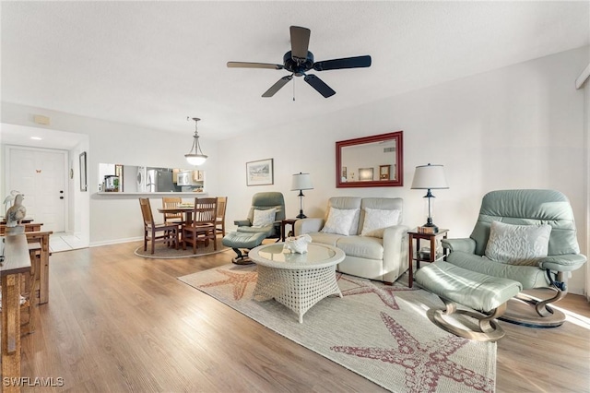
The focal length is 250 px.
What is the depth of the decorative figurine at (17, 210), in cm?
232.8
